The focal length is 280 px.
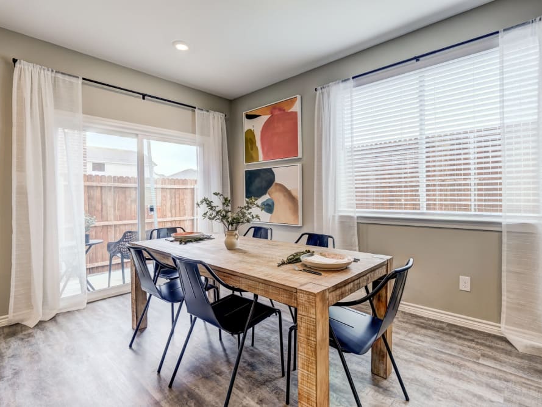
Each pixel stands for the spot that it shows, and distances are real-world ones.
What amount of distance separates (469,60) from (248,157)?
9.15ft

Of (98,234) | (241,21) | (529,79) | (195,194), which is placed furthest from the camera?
(195,194)

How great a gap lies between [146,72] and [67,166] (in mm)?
1468

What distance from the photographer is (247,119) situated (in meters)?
4.21

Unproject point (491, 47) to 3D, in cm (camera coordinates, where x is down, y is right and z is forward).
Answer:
(-127, 179, 225)

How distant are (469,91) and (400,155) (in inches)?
29.4

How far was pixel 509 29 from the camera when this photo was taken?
2.11m

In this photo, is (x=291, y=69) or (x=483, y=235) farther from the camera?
(x=291, y=69)

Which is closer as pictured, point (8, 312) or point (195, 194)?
point (8, 312)

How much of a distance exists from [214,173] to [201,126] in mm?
689

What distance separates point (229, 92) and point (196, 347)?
339 centimetres

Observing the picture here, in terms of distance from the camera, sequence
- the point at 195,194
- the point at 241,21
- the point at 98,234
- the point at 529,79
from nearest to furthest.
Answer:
1. the point at 529,79
2. the point at 241,21
3. the point at 98,234
4. the point at 195,194

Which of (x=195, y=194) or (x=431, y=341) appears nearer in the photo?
(x=431, y=341)

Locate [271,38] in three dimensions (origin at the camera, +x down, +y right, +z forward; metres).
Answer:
(-1.61, 0.01, 2.78)

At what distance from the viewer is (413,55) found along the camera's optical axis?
264 cm

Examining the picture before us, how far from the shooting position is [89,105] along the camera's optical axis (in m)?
3.13

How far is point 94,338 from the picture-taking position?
2341 mm

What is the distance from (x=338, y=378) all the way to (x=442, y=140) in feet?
7.03

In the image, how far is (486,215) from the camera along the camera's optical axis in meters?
2.30

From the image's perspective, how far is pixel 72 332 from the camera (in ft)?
8.10

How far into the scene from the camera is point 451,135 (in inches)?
96.9

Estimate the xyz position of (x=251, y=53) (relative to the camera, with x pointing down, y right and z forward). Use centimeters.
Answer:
(-161, -21, 306)

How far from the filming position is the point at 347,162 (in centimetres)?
306
